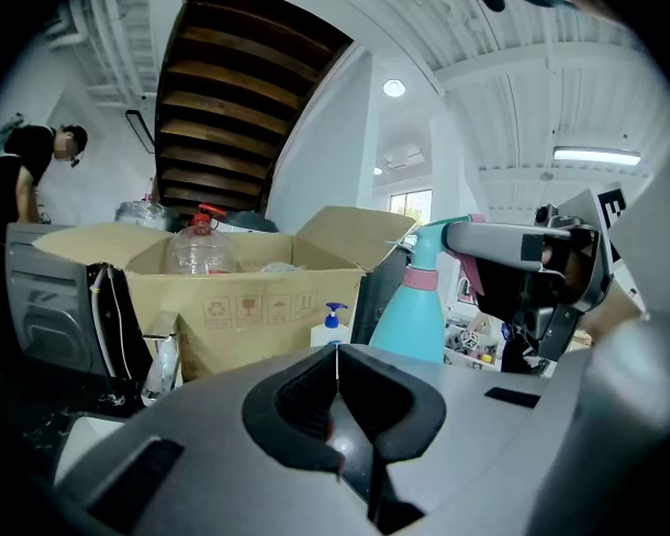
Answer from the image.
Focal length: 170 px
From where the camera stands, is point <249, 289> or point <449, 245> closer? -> point <449, 245>
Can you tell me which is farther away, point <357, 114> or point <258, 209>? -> point <258, 209>
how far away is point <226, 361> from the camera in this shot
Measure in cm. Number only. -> 29.5
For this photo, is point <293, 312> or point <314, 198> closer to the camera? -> point <293, 312>
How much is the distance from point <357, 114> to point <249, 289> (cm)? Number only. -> 108.5
